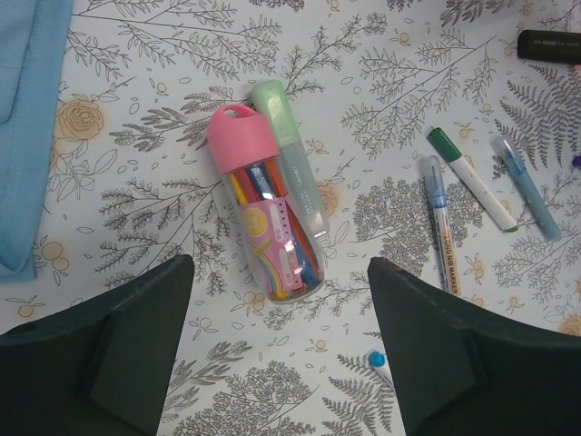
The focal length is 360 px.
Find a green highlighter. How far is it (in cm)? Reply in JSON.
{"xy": [269, 95], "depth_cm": 24.6}
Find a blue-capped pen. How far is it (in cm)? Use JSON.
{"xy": [503, 144], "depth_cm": 31.1}
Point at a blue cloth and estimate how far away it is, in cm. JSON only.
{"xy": [33, 24], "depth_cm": 21.5}
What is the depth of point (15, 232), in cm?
21.8
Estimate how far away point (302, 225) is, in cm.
23.8
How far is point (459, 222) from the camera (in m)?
0.316
